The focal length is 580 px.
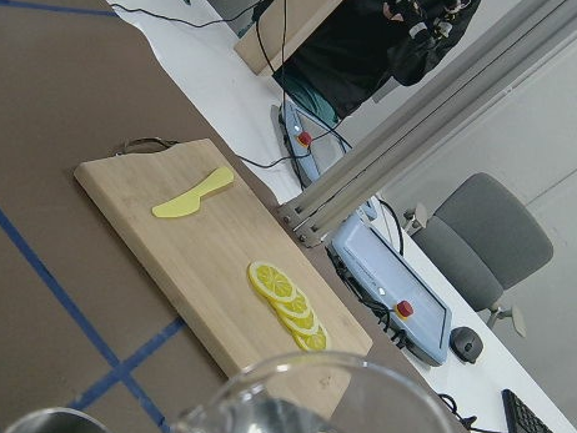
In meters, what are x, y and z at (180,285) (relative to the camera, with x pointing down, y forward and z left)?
(0.062, 0.518, 0.097)

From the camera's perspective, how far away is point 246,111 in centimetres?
121.1

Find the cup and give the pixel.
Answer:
[331, 432]

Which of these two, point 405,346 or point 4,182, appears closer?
point 4,182

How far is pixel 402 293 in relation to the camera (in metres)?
1.119

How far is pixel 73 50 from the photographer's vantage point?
666 millimetres

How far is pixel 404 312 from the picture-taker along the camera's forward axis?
40.42 inches

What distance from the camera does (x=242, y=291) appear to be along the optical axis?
22.79 inches

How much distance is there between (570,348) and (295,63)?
1.896 meters

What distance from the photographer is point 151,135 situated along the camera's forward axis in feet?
2.210

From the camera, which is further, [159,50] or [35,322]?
[159,50]

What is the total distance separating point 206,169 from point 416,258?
2.680 ft

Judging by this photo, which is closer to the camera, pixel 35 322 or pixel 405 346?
pixel 35 322

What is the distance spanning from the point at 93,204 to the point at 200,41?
0.837 m

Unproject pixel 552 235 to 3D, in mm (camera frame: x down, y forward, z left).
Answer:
(80, 2515, -1130)

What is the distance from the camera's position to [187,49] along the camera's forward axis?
1.194 meters

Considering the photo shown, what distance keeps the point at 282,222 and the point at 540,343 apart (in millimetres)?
2293

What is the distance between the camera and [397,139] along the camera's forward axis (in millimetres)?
689
